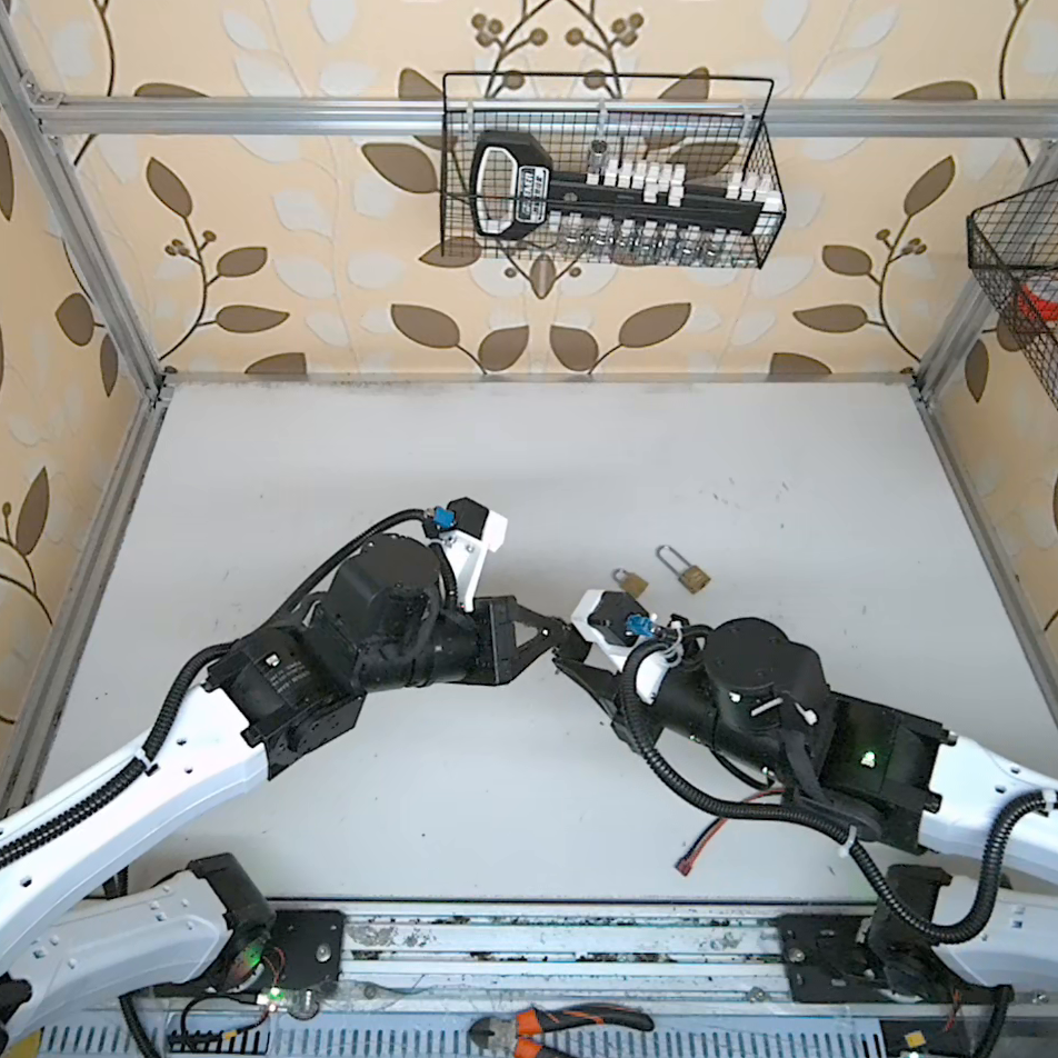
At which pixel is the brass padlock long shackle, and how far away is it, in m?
(694, 578), 1.006 m
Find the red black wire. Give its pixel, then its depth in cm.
(682, 867), 80.5 cm
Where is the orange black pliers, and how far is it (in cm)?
(518, 1035), 70.7 cm
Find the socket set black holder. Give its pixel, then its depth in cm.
(638, 199), 83.9 cm
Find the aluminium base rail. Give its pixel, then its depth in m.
(700, 985), 0.739 m
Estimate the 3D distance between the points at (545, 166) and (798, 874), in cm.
75.5
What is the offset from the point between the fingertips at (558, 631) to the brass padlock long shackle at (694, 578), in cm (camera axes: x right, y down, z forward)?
19.2, -0.3, 30.3
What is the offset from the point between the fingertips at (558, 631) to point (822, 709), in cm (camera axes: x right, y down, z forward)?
16.9, 2.3, -14.4
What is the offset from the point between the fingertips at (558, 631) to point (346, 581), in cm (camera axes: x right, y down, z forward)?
-15.4, -6.7, -16.3
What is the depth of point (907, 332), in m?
1.201
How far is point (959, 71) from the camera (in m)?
0.912
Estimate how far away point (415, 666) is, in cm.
59.8
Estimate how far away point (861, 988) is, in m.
0.730
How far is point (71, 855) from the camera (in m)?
0.436
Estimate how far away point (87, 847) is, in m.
0.440
